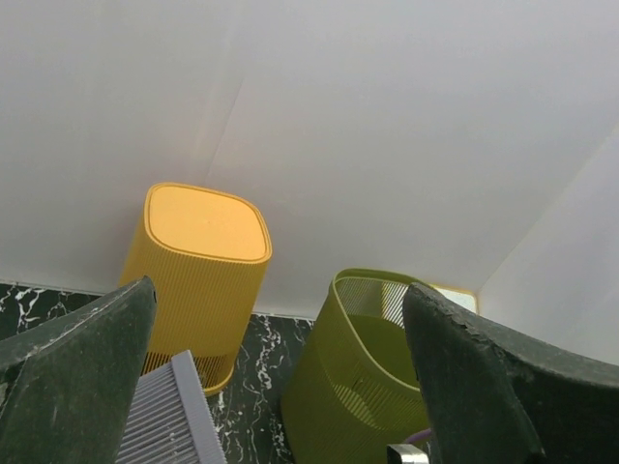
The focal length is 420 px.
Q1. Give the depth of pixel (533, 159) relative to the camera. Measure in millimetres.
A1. 945

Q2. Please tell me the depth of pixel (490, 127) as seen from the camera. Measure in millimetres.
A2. 873

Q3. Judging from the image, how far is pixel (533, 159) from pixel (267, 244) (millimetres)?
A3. 647

